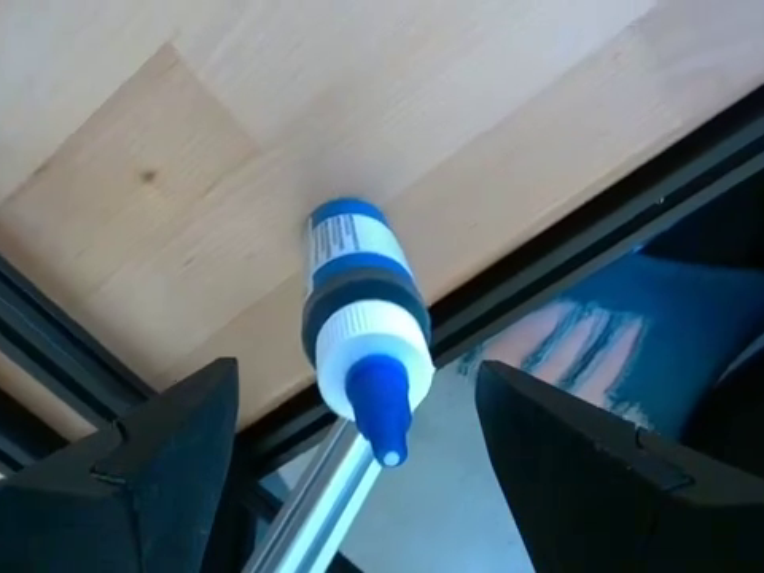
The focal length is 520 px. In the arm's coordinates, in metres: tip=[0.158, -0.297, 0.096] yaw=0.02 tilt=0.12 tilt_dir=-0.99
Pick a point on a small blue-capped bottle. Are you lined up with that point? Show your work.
Small blue-capped bottle: pixel (365, 333)
Going straight down, the gripper lands at: (352, 365)
Error right in the picture ≈ 0.003 m
Error up in the picture ≈ 0.005 m
Picture right, in the arm's axes = (cos(yaw), sin(yaw)) = (cos(0.02), sin(0.02)) = (1.000, 0.020)
Picture up, in the arm's axes = (-sin(yaw), cos(yaw)) = (-0.020, 1.000)
Move = error right × picture right + error up × picture up = 0.003 × (1.000, 0.020) + 0.005 × (-0.020, 1.000) = (0.003, 0.005) m
Target = tip + move = (0.158, -0.297) + (0.003, 0.005) = (0.161, -0.292) m
Length of the move = √(0.003² + 0.005²) = 0.006 m
Lined up (within 0.02 m)? 0.006 < 0.02, so yes
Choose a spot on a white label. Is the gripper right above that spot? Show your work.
White label: pixel (344, 236)
Going straight down, the gripper lands at: (352, 365)
Error right in the picture ≈ 0.004 m
Error up in the picture ≈ 0.011 m
Picture right, in the arm's axes = (cos(yaw), sin(yaw)) = (cos(0.02), sin(0.02)) = (1.000, 0.020)
Picture up, in the arm's axes = (-sin(yaw), cos(yaw)) = (-0.020, 1.000)
Move = error right × picture right + error up × picture up = 0.004 × (1.000, 0.020) + 0.011 × (-0.020, 1.000) = (0.004, 0.011) m
Target = tip + move = (0.158, -0.297) + (0.004, 0.011) = (0.162, -0.286) m
Length of the move = √(0.004² + 0.011²) = 0.012 m
Lined up (within 0.02 m)? 0.012 < 0.02, so yes
